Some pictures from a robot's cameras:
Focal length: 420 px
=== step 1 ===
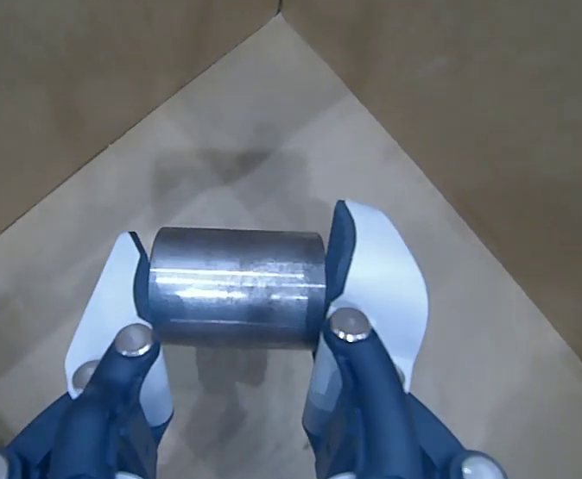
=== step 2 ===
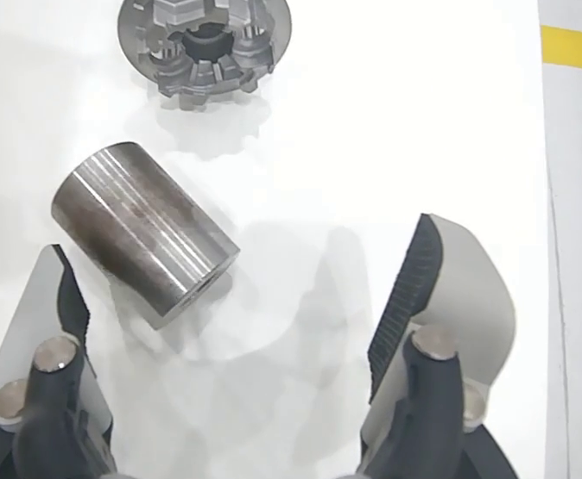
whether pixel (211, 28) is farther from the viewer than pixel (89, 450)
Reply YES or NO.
YES
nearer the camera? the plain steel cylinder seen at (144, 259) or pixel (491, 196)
Between pixel (491, 196) and the plain steel cylinder seen at (144, 259), the nearer to the camera turns out to be the plain steel cylinder seen at (144, 259).
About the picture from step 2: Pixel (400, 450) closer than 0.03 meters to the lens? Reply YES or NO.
NO
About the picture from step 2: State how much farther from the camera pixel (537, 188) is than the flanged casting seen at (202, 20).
Along the viewing axis, pixel (537, 188) lies beyond the flanged casting seen at (202, 20) by 0.060 meters.
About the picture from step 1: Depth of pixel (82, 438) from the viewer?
Pixel (82, 438) sits 0.068 meters from the camera.
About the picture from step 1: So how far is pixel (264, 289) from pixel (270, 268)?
Taking depth into account, pixel (264, 289) and pixel (270, 268) are 0.006 meters apart.
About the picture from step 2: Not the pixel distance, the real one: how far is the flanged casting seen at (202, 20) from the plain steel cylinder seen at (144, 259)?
The straight-line distance between the flanged casting seen at (202, 20) and the plain steel cylinder seen at (144, 259) is 0.076 meters.
